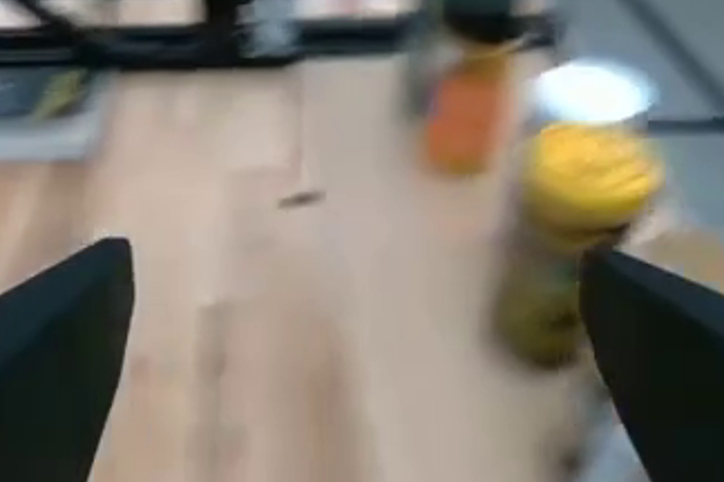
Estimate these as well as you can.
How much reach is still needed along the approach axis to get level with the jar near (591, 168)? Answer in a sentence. The approach depth from the fingertips to the jar near (591, 168) is about 156mm.
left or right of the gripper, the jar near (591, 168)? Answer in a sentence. Compared with the jaws, the jar near (591, 168) is off to the right.
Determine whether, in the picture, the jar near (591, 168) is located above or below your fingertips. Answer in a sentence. The jar near (591, 168) appears above the fingertips in the picture.
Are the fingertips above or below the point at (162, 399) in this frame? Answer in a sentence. The fingertips appear above the point at (162, 399) in the frame.
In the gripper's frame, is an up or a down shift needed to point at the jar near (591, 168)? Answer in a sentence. In gripper coordinates, pointing straight at the jar near (591, 168) requires the gripper to move down.
